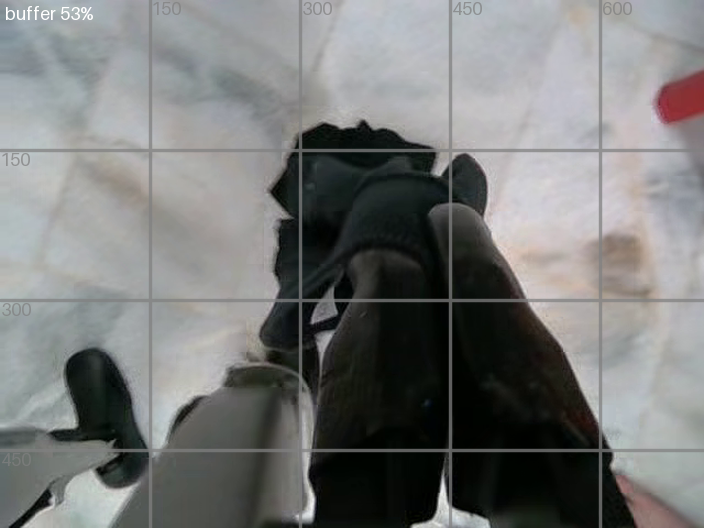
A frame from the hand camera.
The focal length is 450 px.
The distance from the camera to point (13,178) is 627 millimeters.
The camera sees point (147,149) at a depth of 638 millimeters.
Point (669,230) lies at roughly 690 millimeters from the camera.
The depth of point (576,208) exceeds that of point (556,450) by 605 millimeters.
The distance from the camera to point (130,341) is 630 millimeters.
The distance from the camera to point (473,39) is 673 millimeters.
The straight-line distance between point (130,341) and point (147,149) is 276 millimeters.
